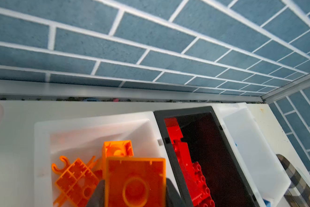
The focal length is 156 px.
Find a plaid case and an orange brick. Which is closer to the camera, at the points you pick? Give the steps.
Plaid case: at (301, 184), depth ≈ 35.9 cm
Orange brick: at (135, 187), depth ≈ 7.9 cm
Comparison: 7.9 < 35.9
Closer to the camera: orange brick
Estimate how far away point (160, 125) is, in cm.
17.9
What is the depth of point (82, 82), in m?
0.26
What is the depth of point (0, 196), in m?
0.15
